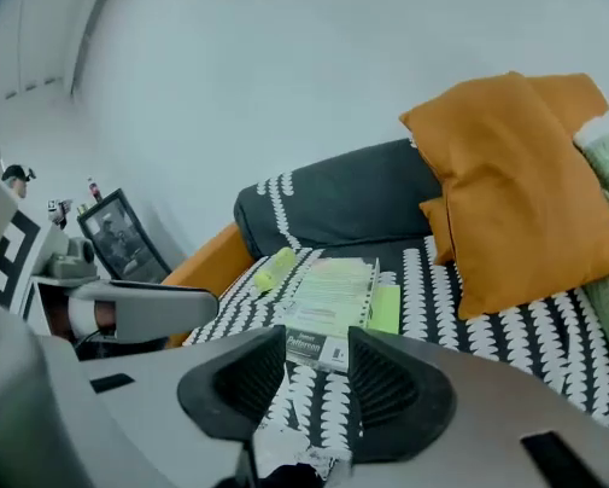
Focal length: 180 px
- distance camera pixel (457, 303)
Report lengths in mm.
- approximately 288mm
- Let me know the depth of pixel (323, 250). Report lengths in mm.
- approximately 668mm
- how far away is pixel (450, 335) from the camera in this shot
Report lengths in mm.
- approximately 250mm
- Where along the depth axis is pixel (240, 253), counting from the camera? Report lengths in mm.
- approximately 779mm
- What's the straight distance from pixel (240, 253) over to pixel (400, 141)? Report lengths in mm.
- approximately 737mm
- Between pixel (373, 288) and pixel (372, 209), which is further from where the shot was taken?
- pixel (372, 209)
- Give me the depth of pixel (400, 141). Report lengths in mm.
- approximately 458mm
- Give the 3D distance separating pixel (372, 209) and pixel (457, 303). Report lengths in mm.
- approximately 363mm
